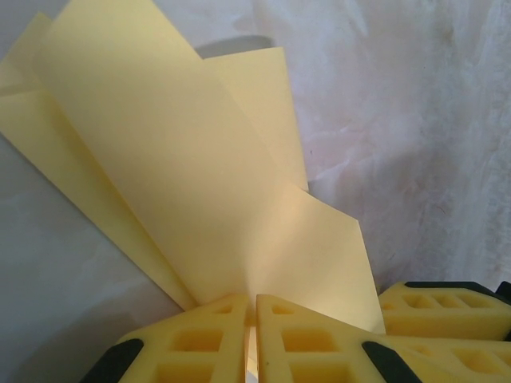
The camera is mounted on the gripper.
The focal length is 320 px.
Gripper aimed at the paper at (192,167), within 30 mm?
no
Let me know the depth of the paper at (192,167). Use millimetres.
77
